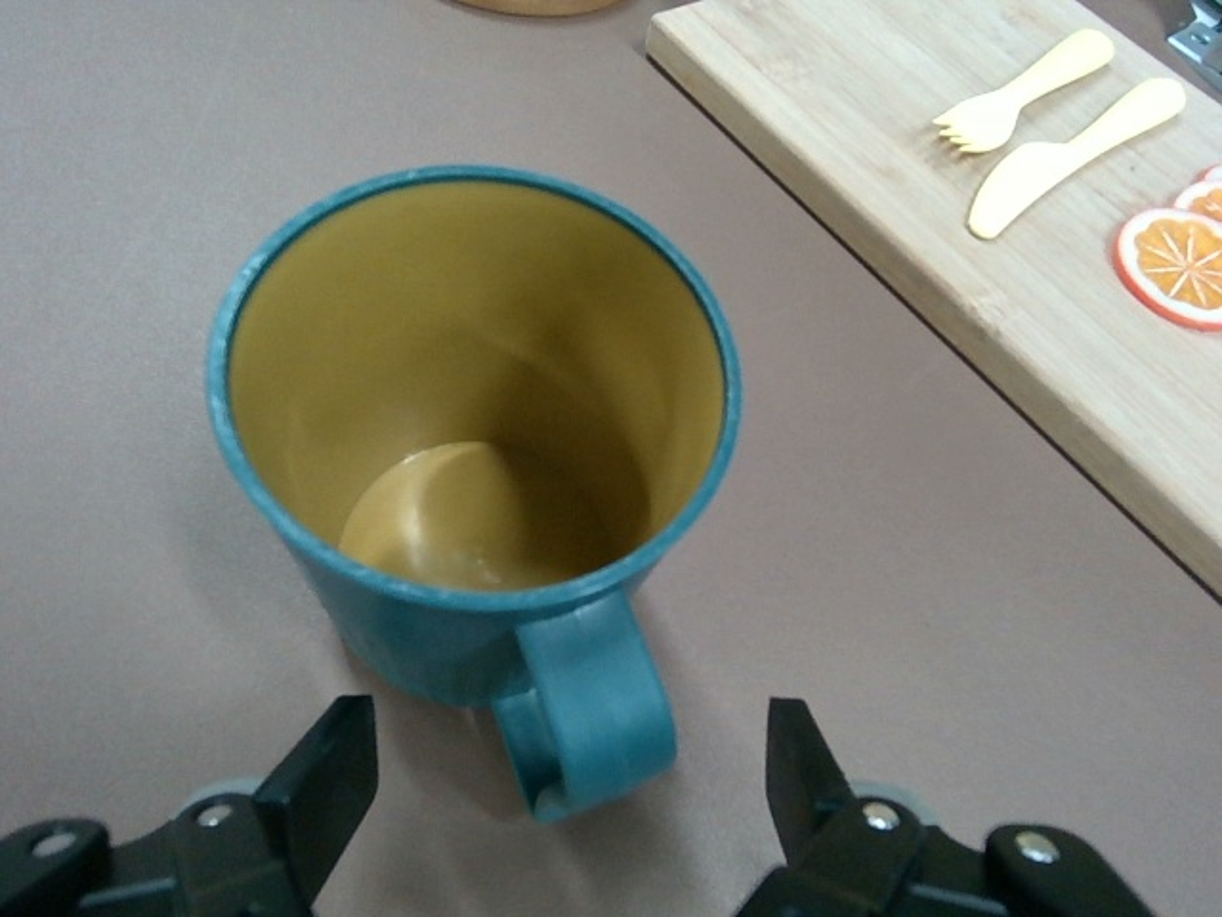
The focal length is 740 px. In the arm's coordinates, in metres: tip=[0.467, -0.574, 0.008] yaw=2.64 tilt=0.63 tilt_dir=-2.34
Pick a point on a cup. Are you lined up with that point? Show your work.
Cup: pixel (480, 383)
Going straight down, the gripper lands at: (570, 746)
Error right in the image: about -0.026 m
Error up in the image: about 0.084 m
Image right, in the arm's axes = (cos(yaw), sin(yaw)) = (cos(2.64), sin(2.64)) = (-0.877, 0.481)
Image up, in the arm's axes = (-sin(yaw), cos(yaw)) = (-0.481, -0.877)
Move = error right * image right + error up * image up = -0.026 * (-0.877, 0.481) + 0.084 * (-0.481, -0.877) = (-0.018, -0.086) m
Goal = tip + move = (0.467, -0.574) + (-0.018, -0.086) = (0.449, -0.660) m
Length of the move = sqrt((-0.018)^2 + (-0.086)^2) = 0.088 m
Lined up (within 0.02 m)? 0.088 >= 0.02, so no
